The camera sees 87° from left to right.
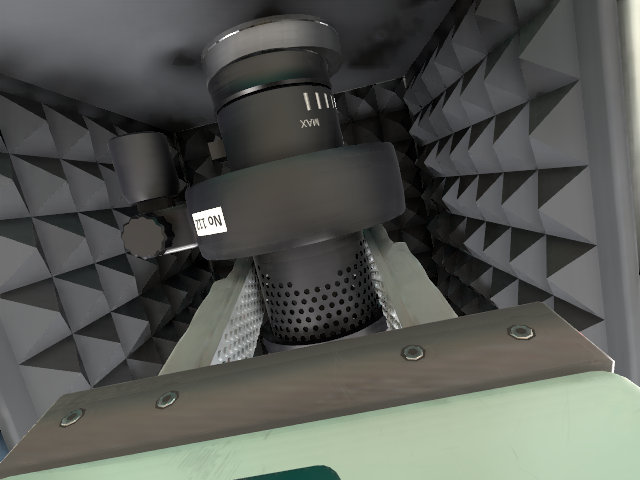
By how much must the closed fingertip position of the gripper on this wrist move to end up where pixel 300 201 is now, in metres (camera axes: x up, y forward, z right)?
(0.021, -0.072, -0.003)

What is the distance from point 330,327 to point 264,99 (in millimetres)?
95

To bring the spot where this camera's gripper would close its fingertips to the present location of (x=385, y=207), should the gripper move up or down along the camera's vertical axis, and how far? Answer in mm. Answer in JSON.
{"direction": "up", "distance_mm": 20}

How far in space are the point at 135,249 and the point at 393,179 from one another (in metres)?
0.11

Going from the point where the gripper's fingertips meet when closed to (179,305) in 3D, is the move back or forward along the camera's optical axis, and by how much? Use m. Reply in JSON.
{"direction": "forward", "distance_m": 0.083}

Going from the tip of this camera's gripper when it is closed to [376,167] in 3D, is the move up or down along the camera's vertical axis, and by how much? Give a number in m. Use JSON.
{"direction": "up", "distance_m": 0.035}

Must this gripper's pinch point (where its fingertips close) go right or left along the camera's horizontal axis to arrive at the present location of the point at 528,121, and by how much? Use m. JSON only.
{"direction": "right", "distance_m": 0.095}

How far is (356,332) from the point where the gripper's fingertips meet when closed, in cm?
5.7

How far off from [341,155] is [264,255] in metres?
0.06

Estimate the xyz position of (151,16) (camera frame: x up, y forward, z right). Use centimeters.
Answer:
(9.4, 14.2, -7.1)

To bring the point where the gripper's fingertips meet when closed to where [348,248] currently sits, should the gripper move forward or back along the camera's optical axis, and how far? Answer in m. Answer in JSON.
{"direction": "back", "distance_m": 0.041}

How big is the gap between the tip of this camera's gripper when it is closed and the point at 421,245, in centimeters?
20.2

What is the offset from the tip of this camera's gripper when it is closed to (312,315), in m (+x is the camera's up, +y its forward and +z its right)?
(-0.024, -0.043, 0.000)

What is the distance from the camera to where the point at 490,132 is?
7.14 inches

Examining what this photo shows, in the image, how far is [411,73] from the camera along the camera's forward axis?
30.1cm

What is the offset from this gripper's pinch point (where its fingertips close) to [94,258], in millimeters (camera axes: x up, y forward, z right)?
(-3, 9, -127)

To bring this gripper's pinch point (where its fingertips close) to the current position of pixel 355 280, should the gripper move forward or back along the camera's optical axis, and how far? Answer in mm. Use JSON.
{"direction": "back", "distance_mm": 39}

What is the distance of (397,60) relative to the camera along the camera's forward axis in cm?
27.0

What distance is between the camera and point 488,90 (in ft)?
0.54

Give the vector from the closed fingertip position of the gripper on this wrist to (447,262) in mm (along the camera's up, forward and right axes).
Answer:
(-12, 105, 113)
